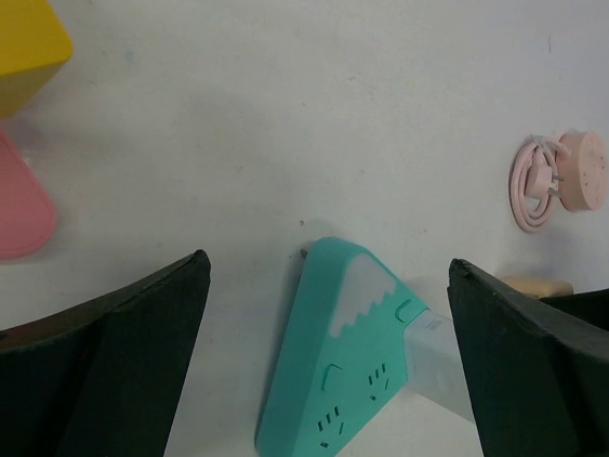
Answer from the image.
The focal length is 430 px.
<question>If a tool sits on the left side of the yellow block located at [35, 42] in the camera's view and pushes it sideways, will the yellow block located at [35, 42] move away from the gripper?</question>
<answer>no</answer>
<question>If you slide a sheet of paper up over the printed photo from its bottom edge, which of the pink rounded socket located at [27, 210] or the yellow block located at [35, 42] gets hidden first?</question>
<answer>the pink rounded socket</answer>
<question>To make 'the pink rounded socket located at [27, 210] is ___ the camera than the yellow block located at [35, 42]' false, which would you put in the blank, farther from or closer to?</question>
<answer>closer to</answer>
<question>Consider two claims. First: the pink rounded socket located at [27, 210] is farther from the lens than the yellow block located at [35, 42]. Second: the yellow block located at [35, 42] is farther from the lens than the pink rounded socket located at [27, 210]. Which one is wrong, the second claim or the first claim?</question>
<answer>the second claim</answer>
